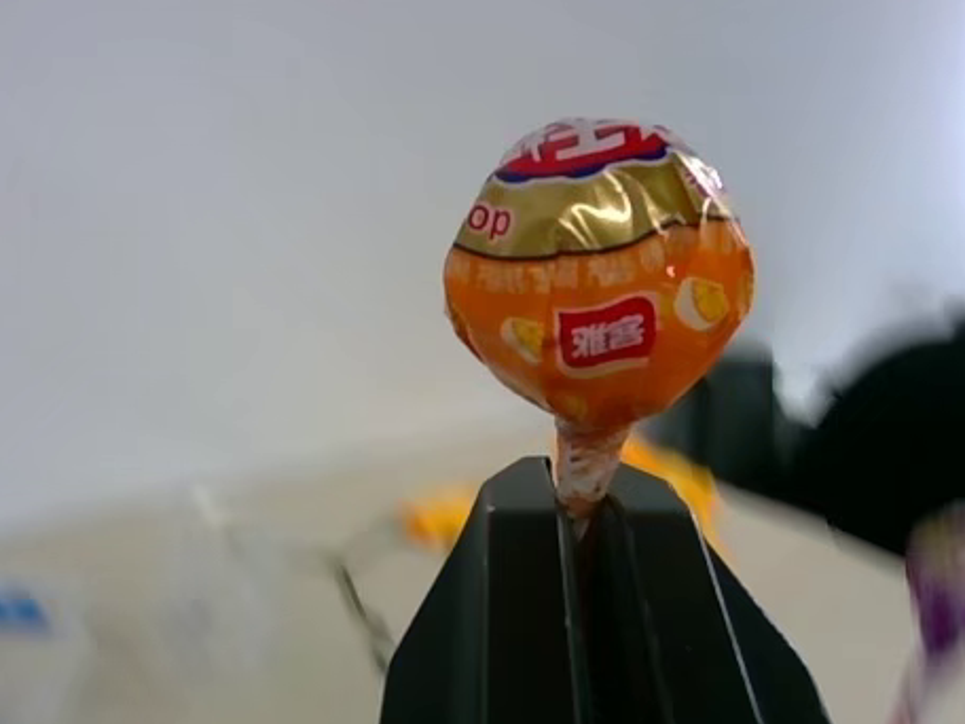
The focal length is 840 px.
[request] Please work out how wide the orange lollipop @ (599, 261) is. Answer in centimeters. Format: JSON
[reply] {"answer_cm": 2.8}
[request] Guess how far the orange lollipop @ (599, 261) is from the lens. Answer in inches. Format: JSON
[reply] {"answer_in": 3.0}
